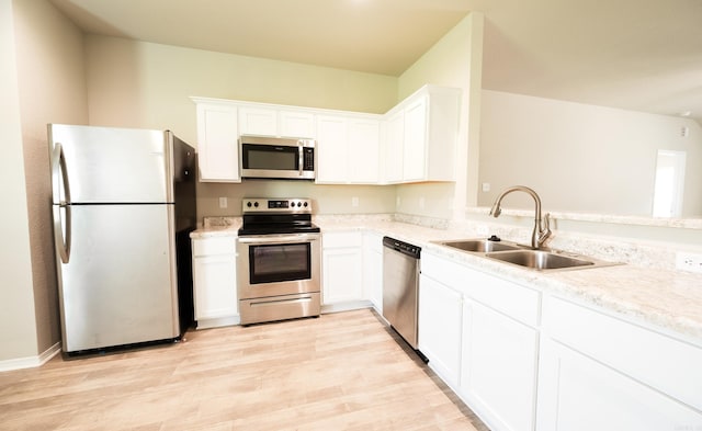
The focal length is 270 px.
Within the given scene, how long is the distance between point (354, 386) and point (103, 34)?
398cm

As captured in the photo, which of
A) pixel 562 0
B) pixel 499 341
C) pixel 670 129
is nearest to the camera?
pixel 499 341

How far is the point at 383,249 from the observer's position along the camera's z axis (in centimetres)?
262

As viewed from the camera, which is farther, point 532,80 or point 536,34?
point 532,80

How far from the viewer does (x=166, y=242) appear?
2.22 metres

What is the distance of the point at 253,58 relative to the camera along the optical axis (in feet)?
10.4

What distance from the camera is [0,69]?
1.88 meters

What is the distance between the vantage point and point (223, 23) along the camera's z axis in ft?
8.30

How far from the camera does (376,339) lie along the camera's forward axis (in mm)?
2412

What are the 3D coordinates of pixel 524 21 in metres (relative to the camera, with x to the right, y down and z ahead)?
(1.57, -1.76, 2.46)

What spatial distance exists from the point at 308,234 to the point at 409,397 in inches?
63.0

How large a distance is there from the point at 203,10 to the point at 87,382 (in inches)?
118

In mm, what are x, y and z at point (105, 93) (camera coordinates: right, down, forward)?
(-2509, -1246, 2787)

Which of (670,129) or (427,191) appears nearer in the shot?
(427,191)

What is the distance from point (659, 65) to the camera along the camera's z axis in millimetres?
3395

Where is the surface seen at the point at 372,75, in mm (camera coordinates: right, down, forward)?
(282, -1849, 3586)

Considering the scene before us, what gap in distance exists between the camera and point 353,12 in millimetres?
2344

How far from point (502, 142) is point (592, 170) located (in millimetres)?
1952

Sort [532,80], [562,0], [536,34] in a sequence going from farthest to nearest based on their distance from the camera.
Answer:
1. [532,80]
2. [536,34]
3. [562,0]

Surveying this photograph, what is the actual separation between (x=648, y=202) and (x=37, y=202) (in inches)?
344

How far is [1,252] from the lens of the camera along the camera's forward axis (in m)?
1.93

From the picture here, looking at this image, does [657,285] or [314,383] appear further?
[314,383]

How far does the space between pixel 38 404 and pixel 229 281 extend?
4.25 ft
